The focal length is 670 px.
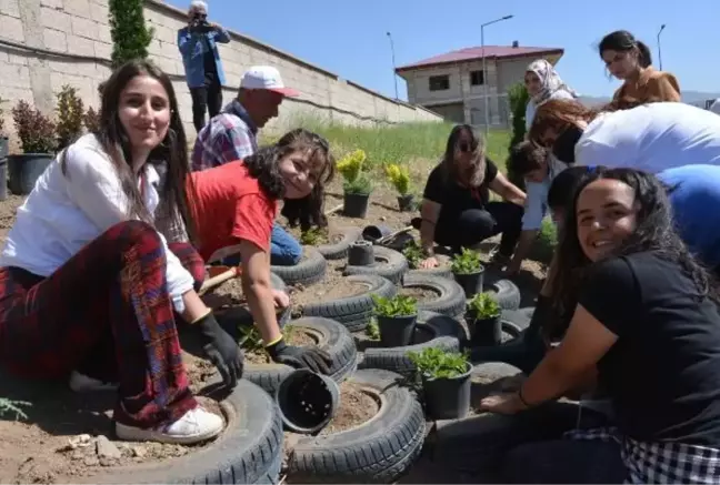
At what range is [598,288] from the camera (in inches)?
75.1

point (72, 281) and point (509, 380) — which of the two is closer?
point (72, 281)

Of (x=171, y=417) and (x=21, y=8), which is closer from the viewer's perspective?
(x=171, y=417)

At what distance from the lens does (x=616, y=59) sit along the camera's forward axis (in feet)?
14.5

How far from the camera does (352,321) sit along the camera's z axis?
12.8ft

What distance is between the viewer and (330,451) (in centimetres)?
247

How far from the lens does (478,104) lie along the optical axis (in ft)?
136

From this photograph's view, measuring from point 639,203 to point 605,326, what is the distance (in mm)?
407

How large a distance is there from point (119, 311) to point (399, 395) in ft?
4.23

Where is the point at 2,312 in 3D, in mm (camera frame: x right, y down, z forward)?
(-1150, 225, 2150)

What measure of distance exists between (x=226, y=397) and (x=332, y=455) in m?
0.45

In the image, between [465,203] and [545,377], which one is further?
[465,203]

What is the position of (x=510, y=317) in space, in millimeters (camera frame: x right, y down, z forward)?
(964, 484, 4277)

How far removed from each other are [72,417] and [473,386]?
1750 mm

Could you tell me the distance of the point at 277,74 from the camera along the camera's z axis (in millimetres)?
4348

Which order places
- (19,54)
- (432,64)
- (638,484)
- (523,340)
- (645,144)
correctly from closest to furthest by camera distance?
(638,484) < (645,144) < (523,340) < (19,54) < (432,64)

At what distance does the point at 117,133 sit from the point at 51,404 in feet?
3.17

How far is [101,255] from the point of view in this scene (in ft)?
6.70

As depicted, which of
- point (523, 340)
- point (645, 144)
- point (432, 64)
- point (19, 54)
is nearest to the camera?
point (645, 144)

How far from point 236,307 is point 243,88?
163cm

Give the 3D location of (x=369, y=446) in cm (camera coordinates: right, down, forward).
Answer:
(4, 77, 250)

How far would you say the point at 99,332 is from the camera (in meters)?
2.18

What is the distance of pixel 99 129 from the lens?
231 cm
